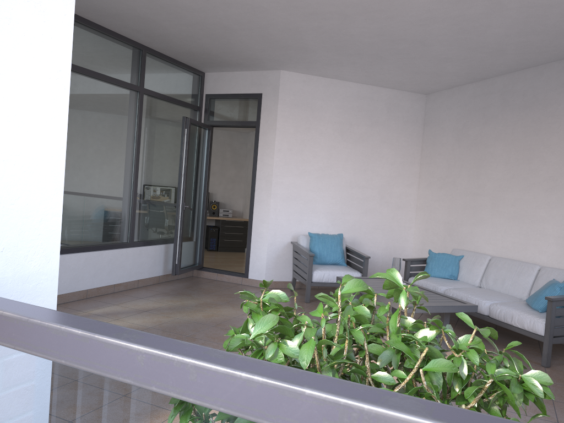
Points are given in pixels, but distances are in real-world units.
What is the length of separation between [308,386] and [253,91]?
20.9ft

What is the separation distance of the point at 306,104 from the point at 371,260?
241cm

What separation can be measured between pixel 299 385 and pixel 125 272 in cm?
560

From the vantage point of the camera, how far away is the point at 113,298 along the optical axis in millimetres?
5328

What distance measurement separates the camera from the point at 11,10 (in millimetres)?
995

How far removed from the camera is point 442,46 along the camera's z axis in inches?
195

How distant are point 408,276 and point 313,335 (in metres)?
5.40

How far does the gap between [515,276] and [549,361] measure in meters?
1.20

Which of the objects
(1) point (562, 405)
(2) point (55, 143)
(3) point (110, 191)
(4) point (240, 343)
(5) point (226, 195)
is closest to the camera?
(4) point (240, 343)

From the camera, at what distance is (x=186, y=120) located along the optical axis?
6.17 m

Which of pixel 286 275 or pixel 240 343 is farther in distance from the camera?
pixel 286 275

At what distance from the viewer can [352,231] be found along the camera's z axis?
22.7 feet

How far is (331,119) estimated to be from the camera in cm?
671

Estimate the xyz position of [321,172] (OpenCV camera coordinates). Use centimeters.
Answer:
(55, -53, 671)

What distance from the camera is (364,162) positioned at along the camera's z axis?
693cm

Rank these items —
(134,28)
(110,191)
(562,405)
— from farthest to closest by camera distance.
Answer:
(110,191) → (134,28) → (562,405)

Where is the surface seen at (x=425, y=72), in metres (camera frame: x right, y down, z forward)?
(1.76, -1.70, 5.98)

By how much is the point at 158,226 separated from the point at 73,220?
54.0 inches

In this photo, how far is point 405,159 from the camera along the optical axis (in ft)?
23.5

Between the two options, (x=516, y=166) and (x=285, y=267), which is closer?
(x=516, y=166)

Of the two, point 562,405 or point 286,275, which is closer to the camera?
point 562,405

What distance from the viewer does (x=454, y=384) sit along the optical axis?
2.93 feet

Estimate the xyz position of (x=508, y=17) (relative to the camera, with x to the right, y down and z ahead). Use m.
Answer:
(1.89, -1.62, 4.07)
